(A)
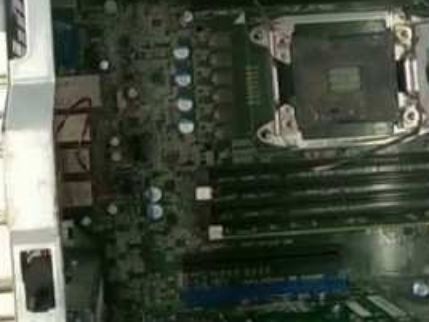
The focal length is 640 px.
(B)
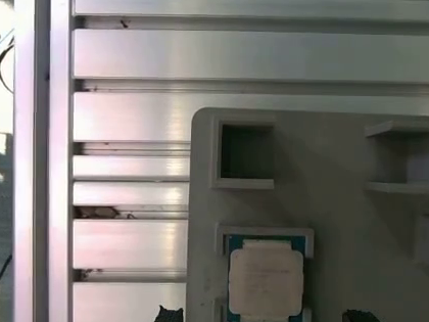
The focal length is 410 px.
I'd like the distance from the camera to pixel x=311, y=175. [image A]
36.9 centimetres
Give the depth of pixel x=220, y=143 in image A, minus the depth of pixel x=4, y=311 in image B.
-73.6 centimetres
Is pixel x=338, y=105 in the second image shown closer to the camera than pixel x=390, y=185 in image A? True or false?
True
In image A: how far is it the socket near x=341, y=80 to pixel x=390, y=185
6.5 centimetres
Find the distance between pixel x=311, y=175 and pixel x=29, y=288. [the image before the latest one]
20.3 centimetres
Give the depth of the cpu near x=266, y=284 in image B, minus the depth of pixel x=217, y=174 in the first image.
-12.7 centimetres
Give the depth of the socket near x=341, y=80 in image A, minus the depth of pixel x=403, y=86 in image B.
11.6 centimetres
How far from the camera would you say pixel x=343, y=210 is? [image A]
37.2 centimetres
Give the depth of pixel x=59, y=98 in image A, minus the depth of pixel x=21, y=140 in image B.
6.0 centimetres
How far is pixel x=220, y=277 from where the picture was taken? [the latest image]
24.5 centimetres
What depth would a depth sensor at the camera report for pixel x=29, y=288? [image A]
20.3 centimetres
